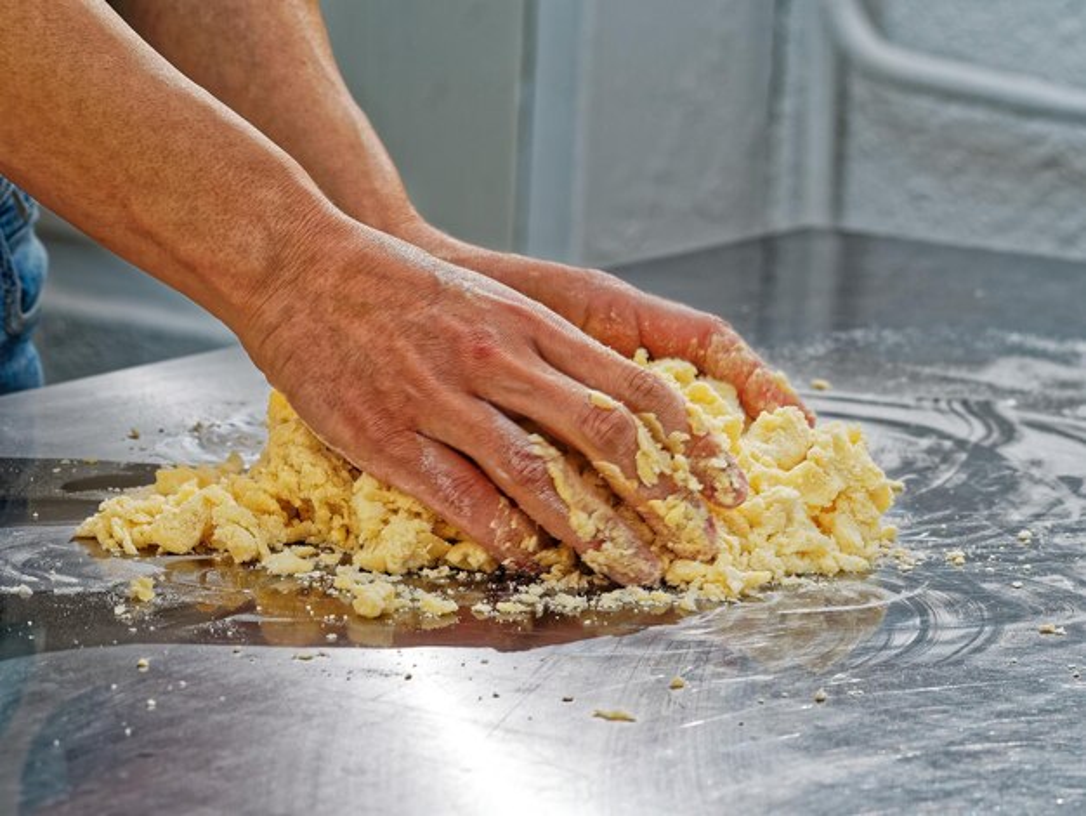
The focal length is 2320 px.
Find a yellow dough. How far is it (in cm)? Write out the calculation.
Pixel: (403, 533)
Edge pixels: (77, 533), (896, 492)
Span in the image = √((896 - 77)² + (533 - 492)²) = 820 px
Actual span ≈ 31.0 cm
Depth = focal length × actual span / span in the image = 2320 × 31.0 / 820 = 87.7 cm
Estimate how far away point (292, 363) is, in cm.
85.1
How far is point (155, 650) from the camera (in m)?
0.765
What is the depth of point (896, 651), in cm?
79.1
